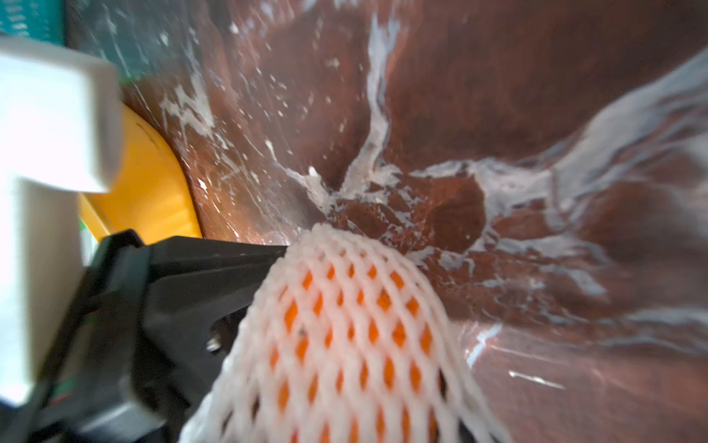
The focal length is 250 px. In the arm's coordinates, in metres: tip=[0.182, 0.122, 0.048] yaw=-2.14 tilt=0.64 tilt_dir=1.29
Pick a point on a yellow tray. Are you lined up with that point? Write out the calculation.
Yellow tray: pixel (148, 205)
Where the gripper would land if lowered vertically: (398, 288)
Offset right in the image: about -0.190 m
Offset up in the image: about -0.006 m (as if seen from straight overhead; perspective puts the point's pixel above the landing spot)
Image right, in the arm's axes = (cos(yaw), sin(yaw)) = (cos(-2.14), sin(-2.14)) = (-0.539, -0.842)
Image up, in the arm's axes = (-sin(yaw), cos(yaw)) = (0.842, -0.539)
Move = offset right * image right + offset up * image up = -0.190 * (-0.539, -0.842) + (-0.006) * (0.842, -0.539) = (0.097, 0.163) m
Goal = tip + move = (0.182, 0.122) + (0.097, 0.163) = (0.279, 0.285) m
Length of the move = sqrt(0.097^2 + 0.163^2) = 0.190 m
Lined up (within 0.02 m)? 0.190 >= 0.02, so no
